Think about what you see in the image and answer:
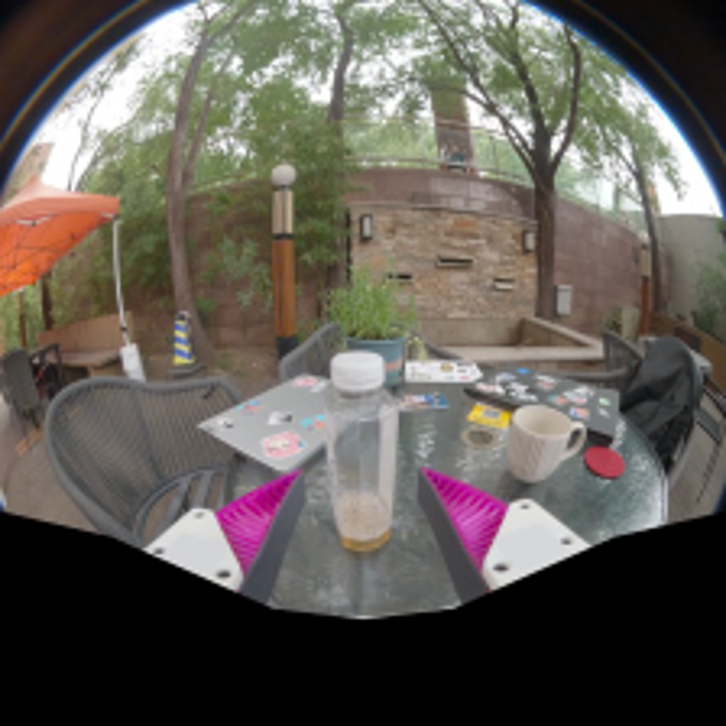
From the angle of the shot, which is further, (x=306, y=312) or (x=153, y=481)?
(x=306, y=312)

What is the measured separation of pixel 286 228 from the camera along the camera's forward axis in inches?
90.86

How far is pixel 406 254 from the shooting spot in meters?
3.227

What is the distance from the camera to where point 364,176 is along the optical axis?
9.663 feet

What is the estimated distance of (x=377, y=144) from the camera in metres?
2.755

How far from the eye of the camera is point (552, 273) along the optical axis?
305.8 cm

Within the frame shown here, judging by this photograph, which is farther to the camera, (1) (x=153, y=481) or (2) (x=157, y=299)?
(2) (x=157, y=299)

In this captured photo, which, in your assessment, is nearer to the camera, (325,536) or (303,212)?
(325,536)

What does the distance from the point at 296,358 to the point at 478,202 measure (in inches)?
132.88

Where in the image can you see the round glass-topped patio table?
(422,559)

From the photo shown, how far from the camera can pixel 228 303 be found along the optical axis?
120.21 inches

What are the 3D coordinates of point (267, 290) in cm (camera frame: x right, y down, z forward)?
(-103.6, -75.9, 282.6)

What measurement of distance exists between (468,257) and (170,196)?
11.850 feet

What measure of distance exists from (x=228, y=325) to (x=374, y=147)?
2875 millimetres

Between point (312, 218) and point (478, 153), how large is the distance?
2.424 meters

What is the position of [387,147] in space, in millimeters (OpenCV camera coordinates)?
(281, -2670, 2771)

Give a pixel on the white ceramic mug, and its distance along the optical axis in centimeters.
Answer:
[539, 439], 30.1 centimeters

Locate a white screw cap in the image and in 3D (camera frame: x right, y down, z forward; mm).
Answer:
[358,371], at (-5, 7, 220)

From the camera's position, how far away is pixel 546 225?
9.423 ft

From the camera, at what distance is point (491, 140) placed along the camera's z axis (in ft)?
8.715

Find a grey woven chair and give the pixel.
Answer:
(124, 445)

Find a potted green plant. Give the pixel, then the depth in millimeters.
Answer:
(374, 312), 673 millimeters
